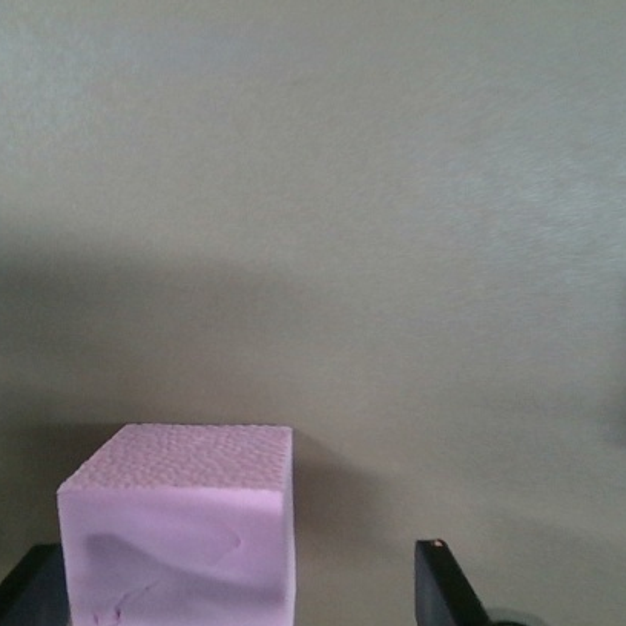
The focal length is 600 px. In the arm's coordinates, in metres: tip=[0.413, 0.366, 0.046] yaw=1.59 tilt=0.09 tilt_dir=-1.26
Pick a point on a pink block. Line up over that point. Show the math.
Pink block: pixel (177, 514)
Where the gripper would land: (242, 549)
Gap right in the picture ≈ -0.016 m
Gap up in the picture ≈ 0.014 m
Picture right, in the arm's axes = (cos(yaw), sin(yaw)) = (cos(1.59), sin(1.59)) = (-0.019, 1.000)
Picture up, in the arm's axes = (-sin(yaw), cos(yaw)) = (-1.000, -0.019)
Move = gap right × picture right + gap up × picture up = -0.016 × (-0.019, 1.000) + 0.014 × (-1.000, -0.019) = (-0.014, -0.016) m
Goal = tip + move = (0.413, 0.366) + (-0.014, -0.016) = (0.399, 0.350) m
Distance to move = √((-0.014)² + (-0.016)²) = 0.021 m
Already lined up (within 0.02 m)? 0.021 ≥ 0.02, so no
